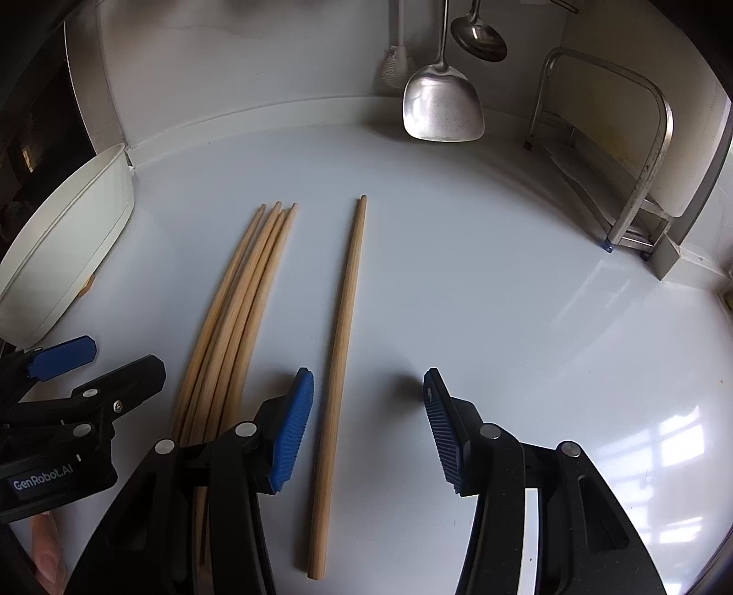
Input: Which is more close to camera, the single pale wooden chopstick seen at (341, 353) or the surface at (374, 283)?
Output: single pale wooden chopstick seen at (341, 353)
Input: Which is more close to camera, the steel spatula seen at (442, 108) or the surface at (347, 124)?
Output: steel spatula seen at (442, 108)
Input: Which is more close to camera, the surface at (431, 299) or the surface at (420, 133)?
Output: surface at (431, 299)
